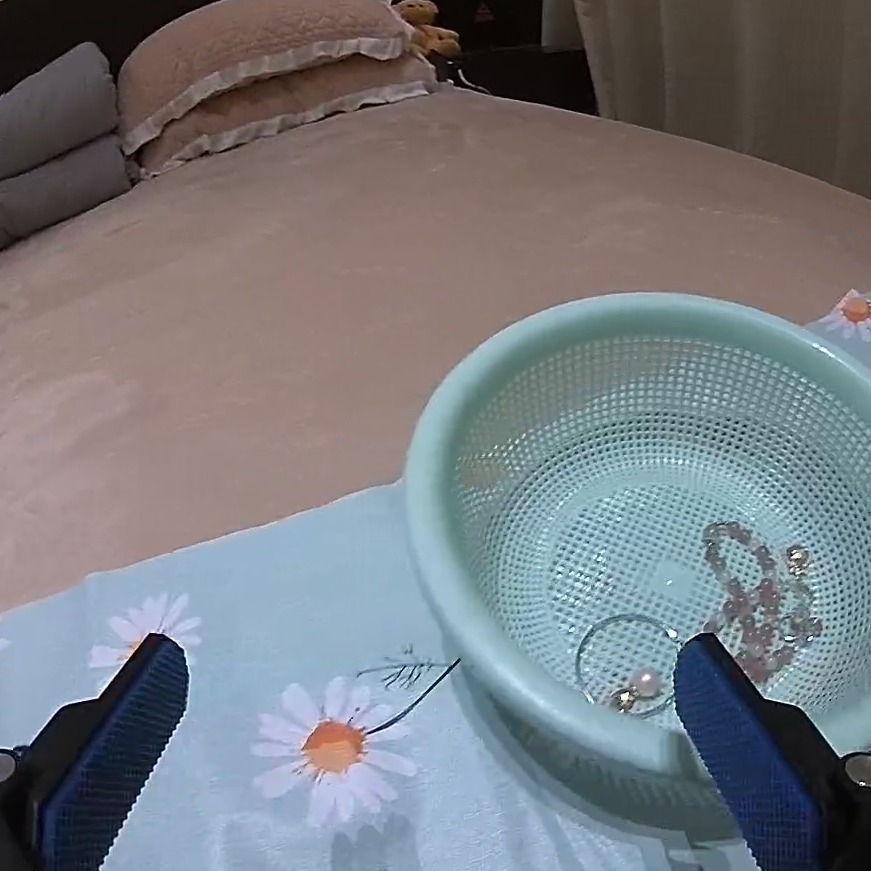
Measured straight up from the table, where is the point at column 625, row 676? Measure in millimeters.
0
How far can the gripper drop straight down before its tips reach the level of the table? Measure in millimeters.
105
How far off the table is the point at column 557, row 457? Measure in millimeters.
16
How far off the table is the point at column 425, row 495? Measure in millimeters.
76
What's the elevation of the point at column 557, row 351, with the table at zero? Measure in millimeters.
70
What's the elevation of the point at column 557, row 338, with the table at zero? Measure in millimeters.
76
